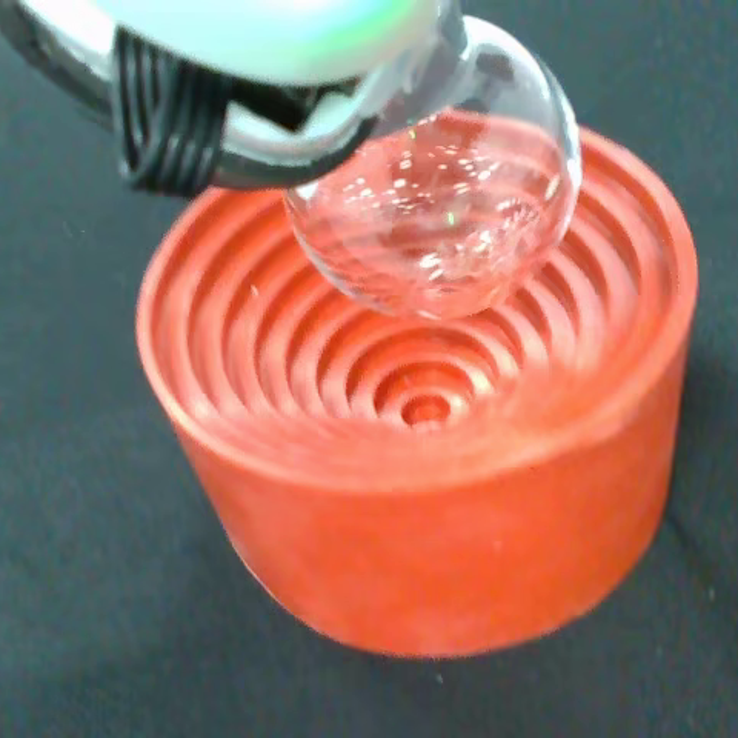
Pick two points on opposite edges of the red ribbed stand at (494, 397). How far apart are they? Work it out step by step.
True size ≈ 8.0 cm
Edge pixels: (183, 449), (684, 366)
Size in the image = √((684 - 183)² + (449 - 366)²) = 508 px
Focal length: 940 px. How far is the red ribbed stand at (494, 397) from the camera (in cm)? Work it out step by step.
Depth = focal length × true size / size in the image = 940 × 8.0 / 508 = 14.8 cm
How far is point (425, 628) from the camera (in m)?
0.16
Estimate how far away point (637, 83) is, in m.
0.28
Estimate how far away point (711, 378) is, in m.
0.20
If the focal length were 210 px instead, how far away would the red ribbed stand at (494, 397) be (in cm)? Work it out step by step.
Depth = focal length × true size / size in the image = 210 × 8.0 / 508 = 3.3 cm
